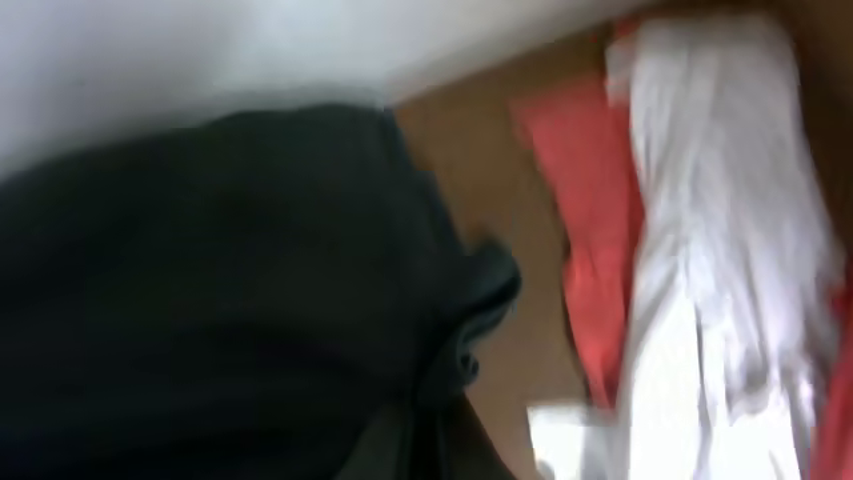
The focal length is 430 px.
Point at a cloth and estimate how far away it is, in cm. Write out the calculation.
Position in the image: (729, 347)
Endpoints: (641, 245), (837, 255)
Span in the image = √((837 - 641)² + (255 - 245)²) = 196 px
Physical span ≈ 17.9 cm
Depth = focal length · physical span / span in the image = 430 · 17.9 / 196 = 39.3 cm
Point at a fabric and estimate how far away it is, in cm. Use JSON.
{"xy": [576, 128], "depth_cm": 48.5}
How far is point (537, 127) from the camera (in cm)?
49.3
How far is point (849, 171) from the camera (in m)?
0.429
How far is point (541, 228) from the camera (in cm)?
47.1
